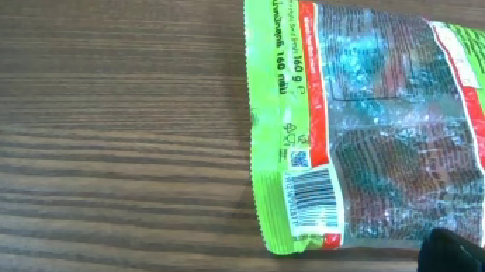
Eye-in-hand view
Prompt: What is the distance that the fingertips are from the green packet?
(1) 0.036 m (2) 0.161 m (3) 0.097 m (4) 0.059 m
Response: (2)

